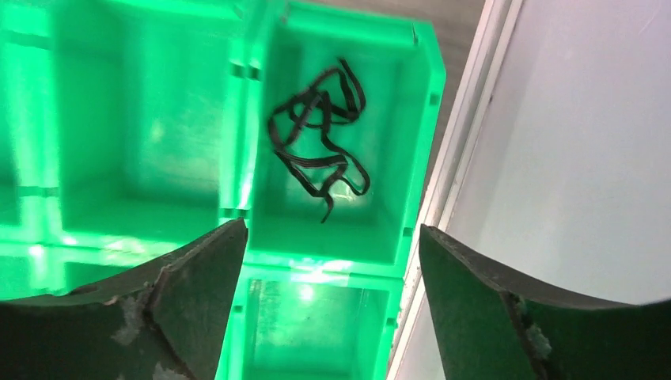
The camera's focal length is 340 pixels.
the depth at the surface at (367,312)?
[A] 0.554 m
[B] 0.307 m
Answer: B
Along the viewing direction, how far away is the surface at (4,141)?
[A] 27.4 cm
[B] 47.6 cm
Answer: A
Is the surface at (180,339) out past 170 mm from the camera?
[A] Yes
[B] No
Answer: B
